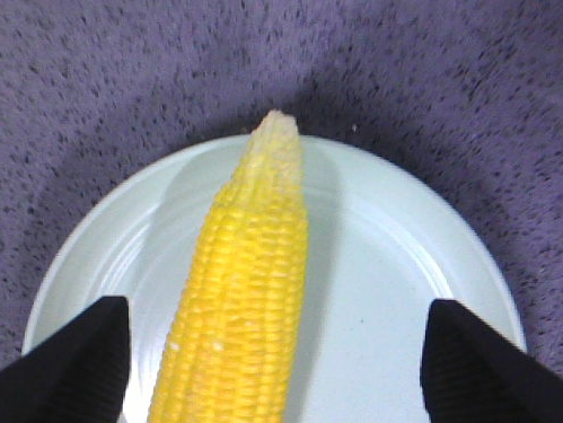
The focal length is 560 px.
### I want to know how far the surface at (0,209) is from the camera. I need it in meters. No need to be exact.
Roughly 0.24 m.

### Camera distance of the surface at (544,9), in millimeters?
Approximately 237 mm.

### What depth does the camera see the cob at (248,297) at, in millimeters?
Looks like 178 mm.

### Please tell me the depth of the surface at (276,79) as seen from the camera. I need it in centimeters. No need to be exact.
It's 24 cm away.

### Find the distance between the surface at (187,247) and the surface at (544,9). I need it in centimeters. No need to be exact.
About 18 cm apart.

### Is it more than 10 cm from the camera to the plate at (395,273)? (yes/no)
yes

